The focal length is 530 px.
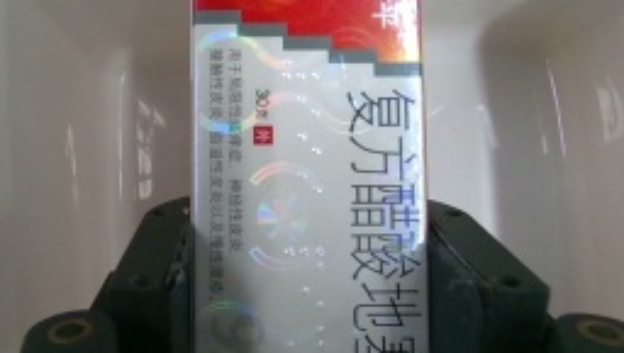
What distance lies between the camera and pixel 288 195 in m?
0.086

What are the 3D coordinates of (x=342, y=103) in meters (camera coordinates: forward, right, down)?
(0.087, 0.005, -0.012)

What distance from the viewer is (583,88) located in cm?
18.1

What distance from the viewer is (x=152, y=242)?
0.269 ft

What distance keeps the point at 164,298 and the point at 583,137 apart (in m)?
0.160

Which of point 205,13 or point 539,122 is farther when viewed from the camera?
point 539,122

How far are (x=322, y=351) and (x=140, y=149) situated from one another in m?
0.113

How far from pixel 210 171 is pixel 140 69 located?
0.105 m

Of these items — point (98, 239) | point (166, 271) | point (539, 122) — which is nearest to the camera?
point (166, 271)

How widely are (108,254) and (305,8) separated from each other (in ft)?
0.382

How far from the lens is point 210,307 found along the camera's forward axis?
8.2 cm

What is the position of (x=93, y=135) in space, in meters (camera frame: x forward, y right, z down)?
(0.170, -0.072, -0.014)

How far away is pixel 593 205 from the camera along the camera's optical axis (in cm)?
18.4

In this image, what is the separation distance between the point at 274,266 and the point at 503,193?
12.4 centimetres

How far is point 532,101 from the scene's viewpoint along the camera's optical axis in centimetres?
18.9

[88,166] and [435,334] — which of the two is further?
[88,166]

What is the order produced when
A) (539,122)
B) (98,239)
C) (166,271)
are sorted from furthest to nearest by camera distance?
(539,122) → (98,239) → (166,271)

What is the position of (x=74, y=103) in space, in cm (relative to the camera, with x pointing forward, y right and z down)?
(16.5, -7.7, -2.4)

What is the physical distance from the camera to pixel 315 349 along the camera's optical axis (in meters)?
0.082

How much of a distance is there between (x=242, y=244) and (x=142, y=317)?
0.067 ft

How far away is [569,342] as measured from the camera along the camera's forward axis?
0.068 m

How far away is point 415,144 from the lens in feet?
0.291
